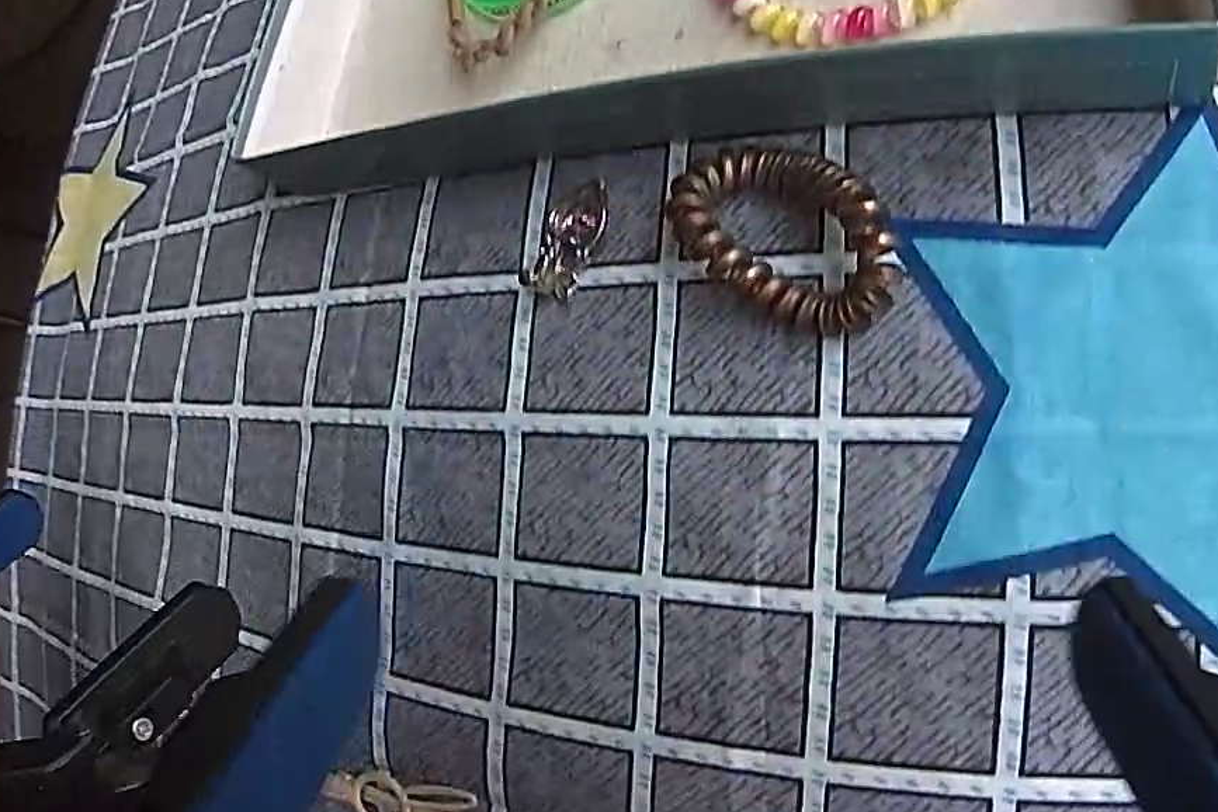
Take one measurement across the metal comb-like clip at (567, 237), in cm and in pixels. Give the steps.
True size ≈ 3.4 cm
Endpoints: (540, 292), (596, 180)
Size in the image = sqrt((596 - 540)^2 + (292 - 180)^2) = 125 px
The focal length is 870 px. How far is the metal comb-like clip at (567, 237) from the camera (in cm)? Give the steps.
Distance from the camera = focal length * true size / size in the image = 870 * 3.4 / 125 = 23.7 cm
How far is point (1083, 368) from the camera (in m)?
0.18
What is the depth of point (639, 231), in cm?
22.8
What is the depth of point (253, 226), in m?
0.30
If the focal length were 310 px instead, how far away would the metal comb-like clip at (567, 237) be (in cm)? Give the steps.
Distance from the camera = focal length * true size / size in the image = 310 * 3.4 / 125 = 8.4 cm
